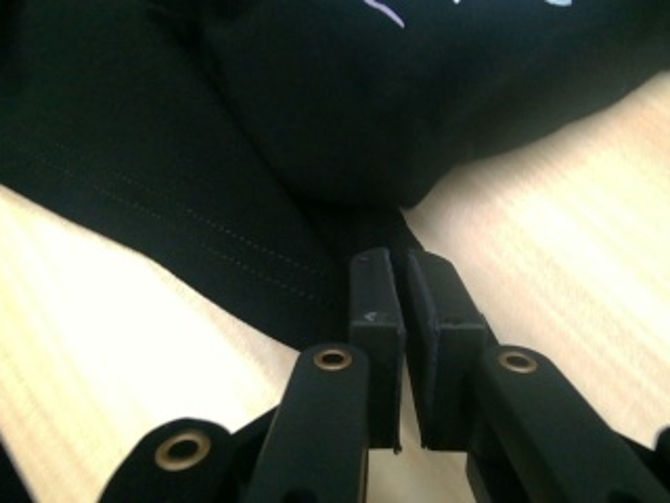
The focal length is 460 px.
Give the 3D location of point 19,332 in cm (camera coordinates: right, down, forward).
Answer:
(-8.2, 2.1, 12.1)

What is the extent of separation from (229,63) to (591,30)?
0.327ft

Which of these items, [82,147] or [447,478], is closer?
[447,478]

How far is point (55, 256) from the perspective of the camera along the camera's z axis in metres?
0.12

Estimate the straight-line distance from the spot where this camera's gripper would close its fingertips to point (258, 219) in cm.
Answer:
3.4

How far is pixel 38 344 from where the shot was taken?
120 mm

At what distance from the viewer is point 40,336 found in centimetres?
12.1

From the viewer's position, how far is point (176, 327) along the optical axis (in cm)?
11.9

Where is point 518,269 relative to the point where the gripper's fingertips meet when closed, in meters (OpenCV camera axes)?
(0.035, -0.002, 0.004)

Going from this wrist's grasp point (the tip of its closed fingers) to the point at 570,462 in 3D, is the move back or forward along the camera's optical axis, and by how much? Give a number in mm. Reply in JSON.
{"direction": "back", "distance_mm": 65}

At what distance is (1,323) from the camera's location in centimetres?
12.3

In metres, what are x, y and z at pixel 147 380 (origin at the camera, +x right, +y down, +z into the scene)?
(-0.047, 0.032, 0.115)

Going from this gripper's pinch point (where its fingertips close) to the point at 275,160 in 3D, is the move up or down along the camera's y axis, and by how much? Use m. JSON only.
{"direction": "up", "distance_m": 0.029}

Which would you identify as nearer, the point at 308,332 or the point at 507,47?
the point at 308,332

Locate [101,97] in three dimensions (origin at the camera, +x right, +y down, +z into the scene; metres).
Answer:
(-0.064, -0.043, 0.127)

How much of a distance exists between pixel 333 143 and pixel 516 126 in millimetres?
46

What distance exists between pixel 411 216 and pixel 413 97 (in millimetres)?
33

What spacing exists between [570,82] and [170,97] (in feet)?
0.35

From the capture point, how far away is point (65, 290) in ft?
0.41

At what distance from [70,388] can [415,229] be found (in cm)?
9.4

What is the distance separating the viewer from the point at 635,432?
0.10 metres

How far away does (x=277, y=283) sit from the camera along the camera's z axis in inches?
3.89

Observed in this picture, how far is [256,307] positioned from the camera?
9.9 centimetres

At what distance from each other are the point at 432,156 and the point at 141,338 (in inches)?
3.41
